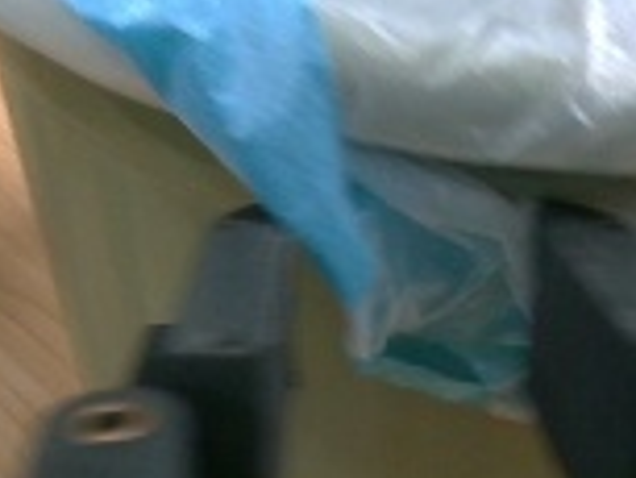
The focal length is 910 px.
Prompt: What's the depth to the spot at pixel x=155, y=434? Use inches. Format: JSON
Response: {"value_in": 2.7}

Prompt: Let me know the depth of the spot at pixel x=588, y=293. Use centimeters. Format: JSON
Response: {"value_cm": 8.1}

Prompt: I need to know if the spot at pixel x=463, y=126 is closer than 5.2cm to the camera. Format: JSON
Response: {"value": false}

